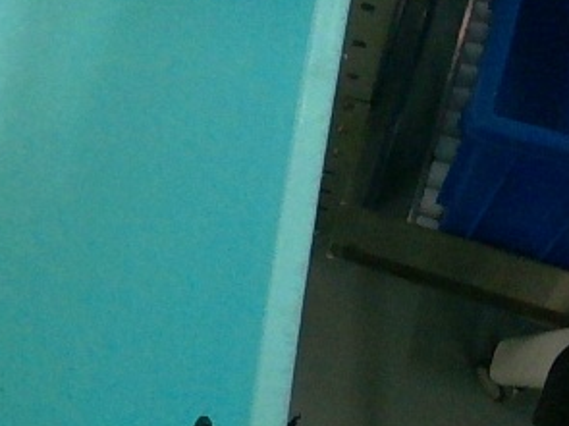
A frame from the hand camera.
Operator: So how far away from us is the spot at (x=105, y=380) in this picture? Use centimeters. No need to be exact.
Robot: 18
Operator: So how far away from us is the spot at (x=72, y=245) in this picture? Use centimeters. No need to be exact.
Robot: 19
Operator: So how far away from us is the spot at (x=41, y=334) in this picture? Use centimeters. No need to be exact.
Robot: 18
